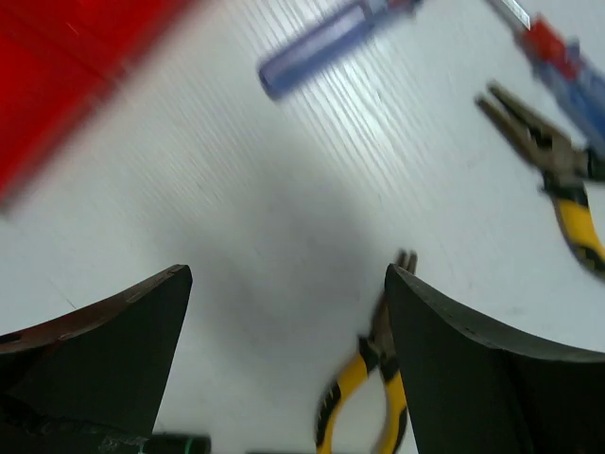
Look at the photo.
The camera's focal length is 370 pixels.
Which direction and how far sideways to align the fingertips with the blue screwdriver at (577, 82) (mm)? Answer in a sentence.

I'd say 158 mm to the right.

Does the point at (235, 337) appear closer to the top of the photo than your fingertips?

No.

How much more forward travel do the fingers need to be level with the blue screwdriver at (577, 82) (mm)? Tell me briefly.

Roughly 113 mm ahead of the tips.

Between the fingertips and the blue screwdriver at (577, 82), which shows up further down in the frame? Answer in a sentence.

The fingertips are further down in the frame.

